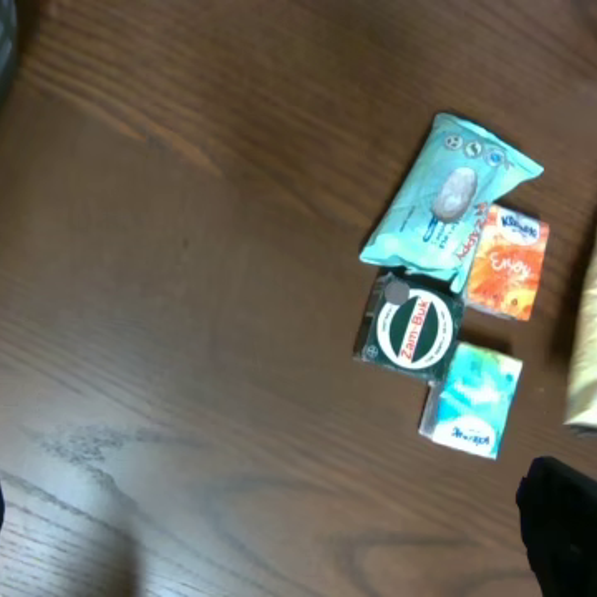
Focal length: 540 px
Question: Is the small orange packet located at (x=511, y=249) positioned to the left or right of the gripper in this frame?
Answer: Looks like right.

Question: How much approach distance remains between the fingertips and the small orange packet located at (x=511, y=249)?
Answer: That'd be 29 cm.

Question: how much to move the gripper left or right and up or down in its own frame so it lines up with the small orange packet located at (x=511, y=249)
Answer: Go 18 cm to the right and 6 cm down.

